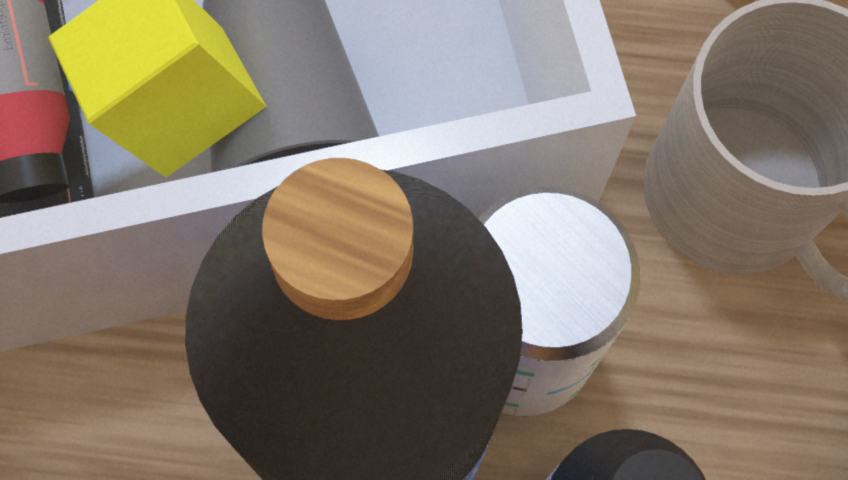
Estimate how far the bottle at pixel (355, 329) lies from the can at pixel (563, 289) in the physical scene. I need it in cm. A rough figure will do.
Best guess: 19 centimetres.
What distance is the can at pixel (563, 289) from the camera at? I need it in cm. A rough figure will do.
Its depth is about 44 centimetres.
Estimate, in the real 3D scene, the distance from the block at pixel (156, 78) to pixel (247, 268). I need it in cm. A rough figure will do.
It's about 20 centimetres.
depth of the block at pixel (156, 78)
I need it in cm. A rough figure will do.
Around 46 centimetres.
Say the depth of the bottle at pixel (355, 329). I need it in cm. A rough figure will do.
Roughly 26 centimetres.
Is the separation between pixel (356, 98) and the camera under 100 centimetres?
Yep
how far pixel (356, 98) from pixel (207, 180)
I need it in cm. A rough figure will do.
Best guess: 10 centimetres.
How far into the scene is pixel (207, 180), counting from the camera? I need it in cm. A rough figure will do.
It's 45 centimetres away.
